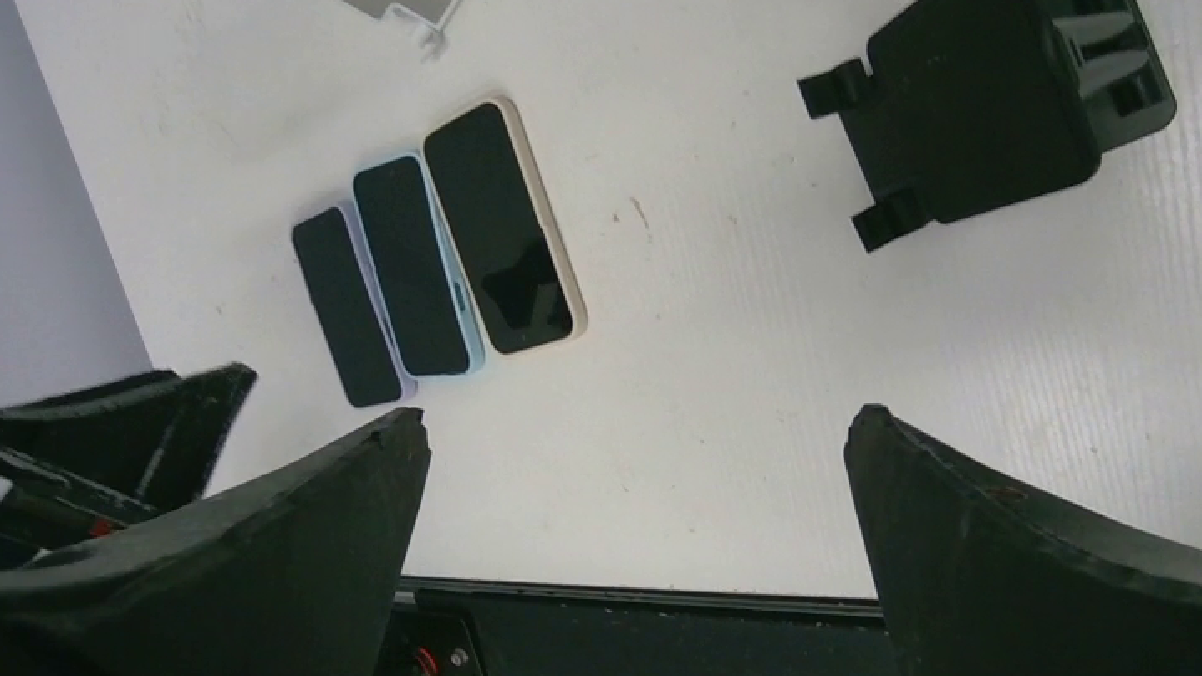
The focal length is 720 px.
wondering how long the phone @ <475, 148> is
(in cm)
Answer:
14.5
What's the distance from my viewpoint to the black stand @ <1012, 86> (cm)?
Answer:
20.3
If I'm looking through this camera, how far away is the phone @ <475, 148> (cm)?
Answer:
43.3
